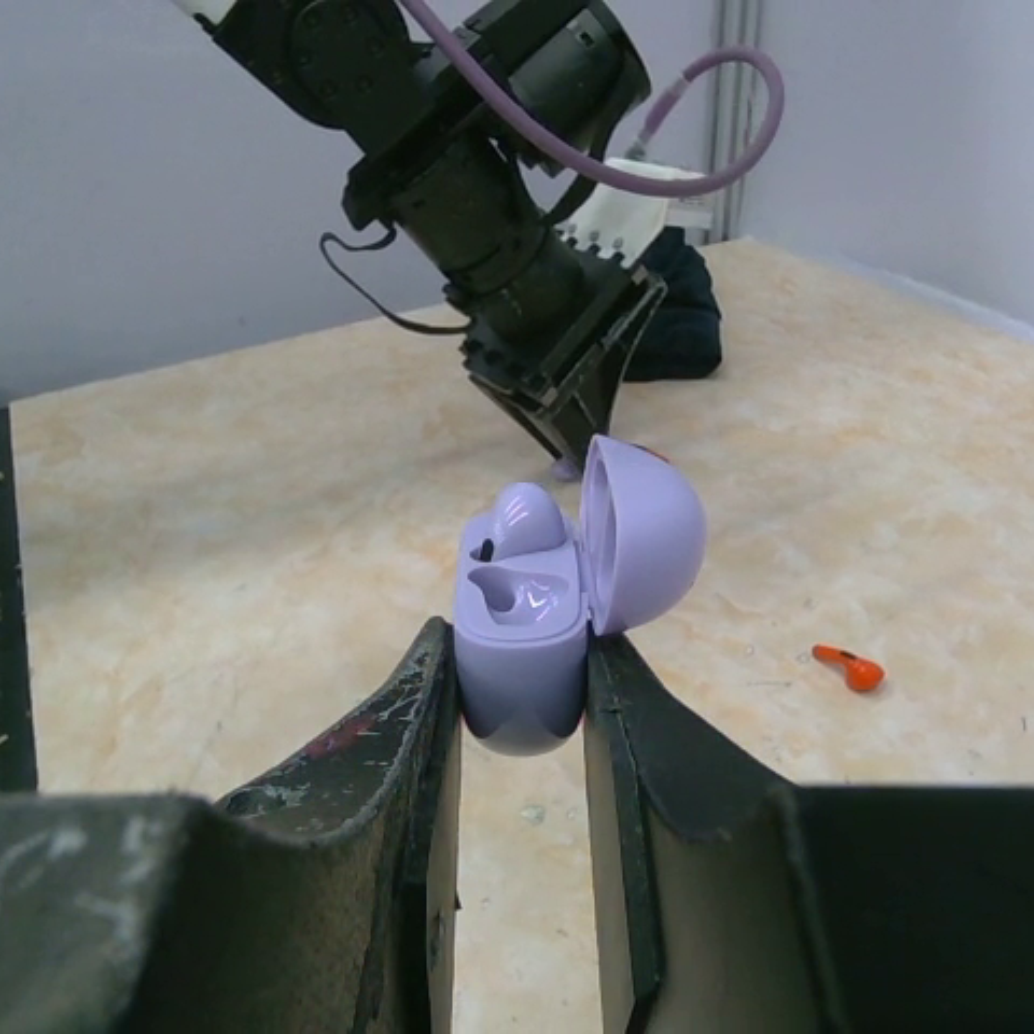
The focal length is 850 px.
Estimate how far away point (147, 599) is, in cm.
42.8
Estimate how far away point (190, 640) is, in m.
0.402
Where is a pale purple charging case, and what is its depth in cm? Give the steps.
Position in the image: (528, 604)
Endpoints: (462, 700), (658, 458)
Size in pixels = √((658 − 462)² + (700 − 458)²) = 311 px
True size ≈ 4.7 cm
Distance = focal length × true size ÷ size in pixels = 850 × 4.7 ÷ 311 = 12.8 cm
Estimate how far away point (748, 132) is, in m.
0.878
